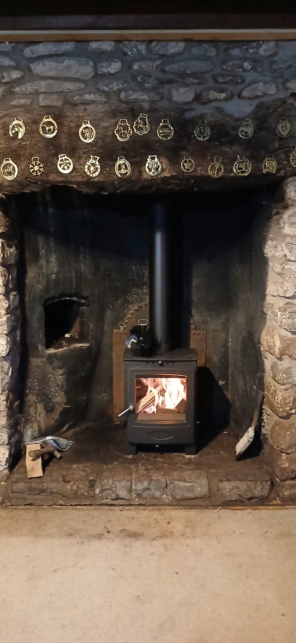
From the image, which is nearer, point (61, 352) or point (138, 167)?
point (138, 167)

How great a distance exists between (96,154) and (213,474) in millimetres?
1698

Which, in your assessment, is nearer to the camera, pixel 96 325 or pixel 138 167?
pixel 138 167

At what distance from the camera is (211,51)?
2.15 meters

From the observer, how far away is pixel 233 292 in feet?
9.84

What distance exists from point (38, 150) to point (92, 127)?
27 centimetres

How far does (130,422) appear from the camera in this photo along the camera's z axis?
2584 mm

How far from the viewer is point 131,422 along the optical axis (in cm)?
258

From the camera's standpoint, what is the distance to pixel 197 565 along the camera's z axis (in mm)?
1989

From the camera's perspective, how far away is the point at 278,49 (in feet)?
7.11

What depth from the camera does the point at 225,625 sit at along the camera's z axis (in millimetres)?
1703

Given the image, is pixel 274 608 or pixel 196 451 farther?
pixel 196 451

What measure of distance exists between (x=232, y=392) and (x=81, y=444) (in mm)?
1021

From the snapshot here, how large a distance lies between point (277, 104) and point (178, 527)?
2.03 m

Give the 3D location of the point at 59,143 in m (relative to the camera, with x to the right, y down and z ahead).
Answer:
(-0.40, -0.82, 2.16)

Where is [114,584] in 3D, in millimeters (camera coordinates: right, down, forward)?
(-133, 1051, 1888)

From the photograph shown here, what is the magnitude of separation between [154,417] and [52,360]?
68 cm

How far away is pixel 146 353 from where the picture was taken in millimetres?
2596

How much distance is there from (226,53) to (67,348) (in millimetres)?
1762

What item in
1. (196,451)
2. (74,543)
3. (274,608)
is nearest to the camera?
(274,608)

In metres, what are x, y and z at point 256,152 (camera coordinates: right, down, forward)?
(0.51, -0.79, 2.21)

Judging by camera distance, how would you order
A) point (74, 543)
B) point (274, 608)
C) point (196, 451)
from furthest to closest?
point (196, 451)
point (74, 543)
point (274, 608)

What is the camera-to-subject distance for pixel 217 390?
10.1ft
